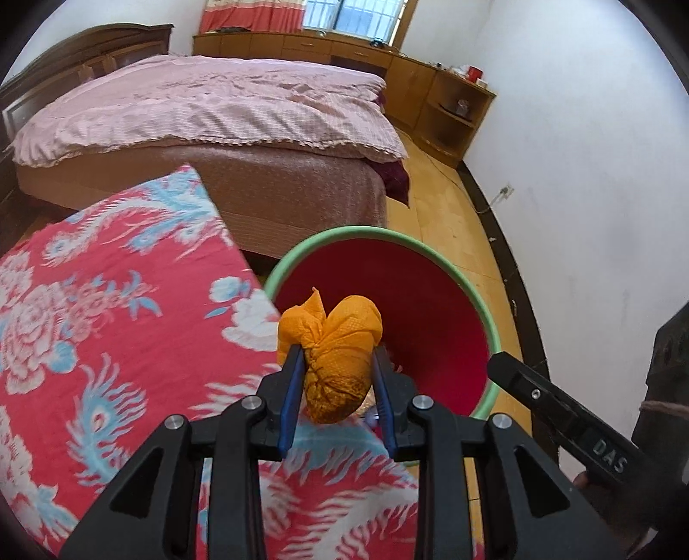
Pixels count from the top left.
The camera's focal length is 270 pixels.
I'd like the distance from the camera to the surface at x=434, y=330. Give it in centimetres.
It's about 34.3 cm away.
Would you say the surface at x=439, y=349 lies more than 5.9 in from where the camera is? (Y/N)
Y
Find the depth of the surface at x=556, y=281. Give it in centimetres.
I'd say 84.3 cm.
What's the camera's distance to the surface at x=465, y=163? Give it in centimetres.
Estimated at 188.0 cm.
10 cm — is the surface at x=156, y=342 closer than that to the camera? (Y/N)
N
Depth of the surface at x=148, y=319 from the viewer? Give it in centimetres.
Depth: 15.5 cm.
